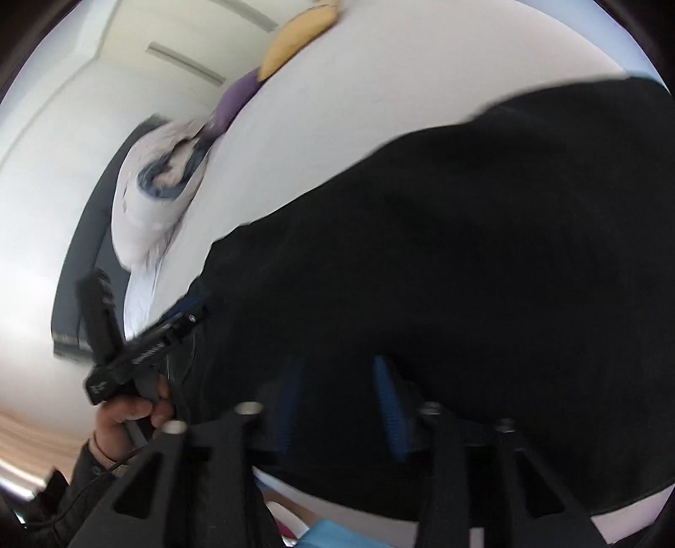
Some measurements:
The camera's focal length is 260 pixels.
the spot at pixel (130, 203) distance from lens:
71.6 cm
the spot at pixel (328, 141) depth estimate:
27.6 cm
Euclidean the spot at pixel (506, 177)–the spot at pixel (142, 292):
140.9 cm
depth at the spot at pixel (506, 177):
11.2 cm
